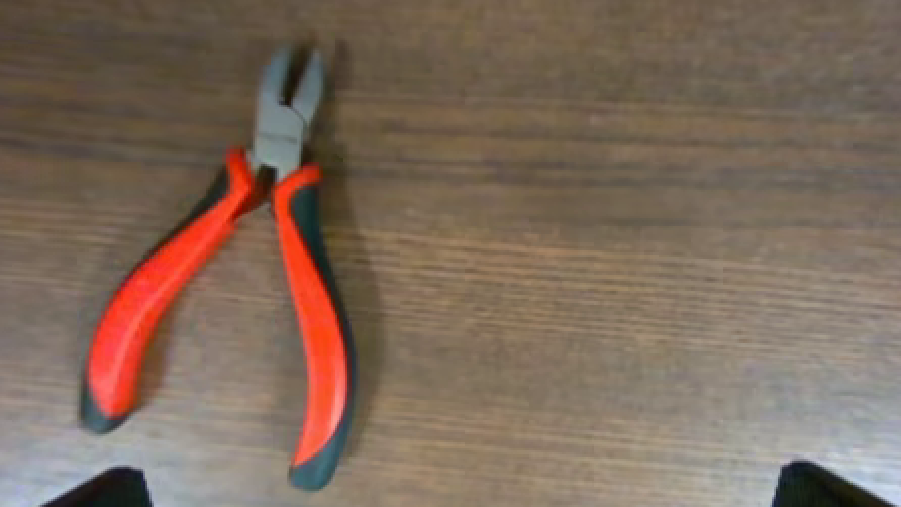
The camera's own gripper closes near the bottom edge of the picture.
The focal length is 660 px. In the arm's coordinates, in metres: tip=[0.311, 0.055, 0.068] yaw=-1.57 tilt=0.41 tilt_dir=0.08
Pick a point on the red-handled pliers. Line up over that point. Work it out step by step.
Red-handled pliers: at (265, 172)
Going straight down, the gripper lands at: (473, 381)
Gap right in the picture ~ -0.052 m
Gap up in the picture ~ 0.053 m
Picture right, in the arm's axes = (cos(yaw), sin(yaw)) = (cos(-1.57), sin(-1.57)) = (0.001, -1.000)
Picture up, in the arm's axes = (-sin(yaw), cos(yaw)) = (1.000, 0.001)
Move = gap right * picture right + gap up * picture up = -0.052 * (0.001, -1.000) + 0.053 * (1.000, 0.001) = (0.053, 0.052) m
New position = tip + move = (0.311, 0.055) + (0.053, 0.052) = (0.364, 0.107) m
Distance to move = sqrt(0.053**2 + 0.052**2) = 0.074 m
Lined up to begin with (within 0.02 m)? 0.074 >= 0.02, so no
